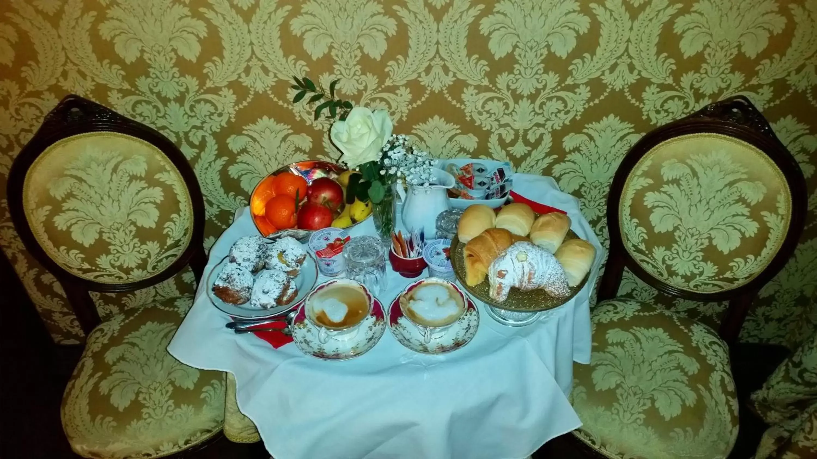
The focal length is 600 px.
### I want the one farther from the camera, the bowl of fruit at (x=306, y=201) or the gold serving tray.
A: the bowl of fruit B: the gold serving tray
A

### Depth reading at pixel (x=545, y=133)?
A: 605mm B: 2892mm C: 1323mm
C

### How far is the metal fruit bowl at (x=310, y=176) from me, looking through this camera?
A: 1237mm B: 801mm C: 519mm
A

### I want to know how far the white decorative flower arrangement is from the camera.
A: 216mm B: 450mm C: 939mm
C

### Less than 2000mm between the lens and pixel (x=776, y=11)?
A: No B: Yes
B

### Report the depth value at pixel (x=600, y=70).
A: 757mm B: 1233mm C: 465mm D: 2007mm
B

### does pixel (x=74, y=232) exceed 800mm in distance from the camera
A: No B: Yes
B

